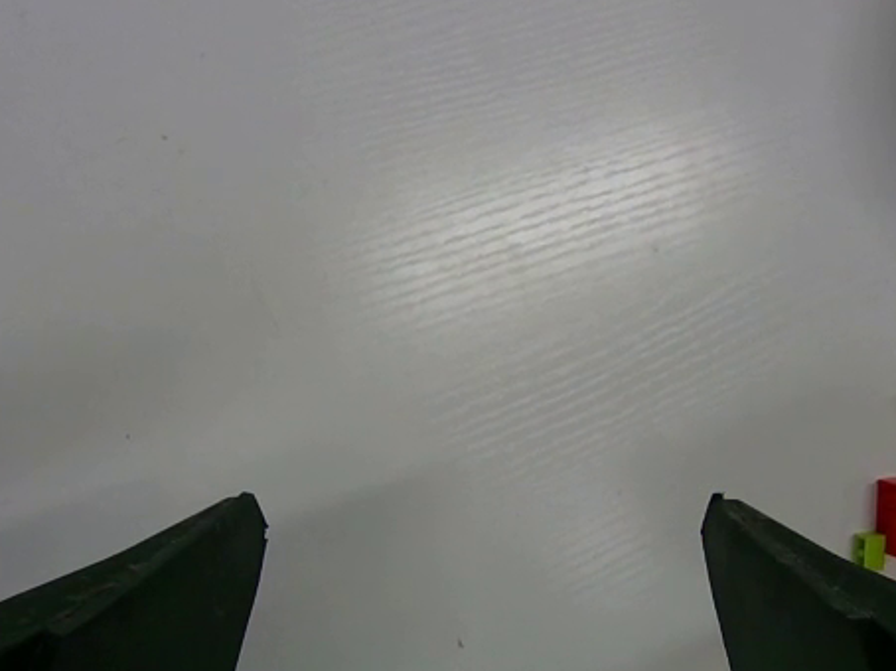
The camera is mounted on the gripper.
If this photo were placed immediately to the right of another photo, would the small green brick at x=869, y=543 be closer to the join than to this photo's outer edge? no
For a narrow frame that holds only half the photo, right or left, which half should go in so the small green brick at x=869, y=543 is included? right
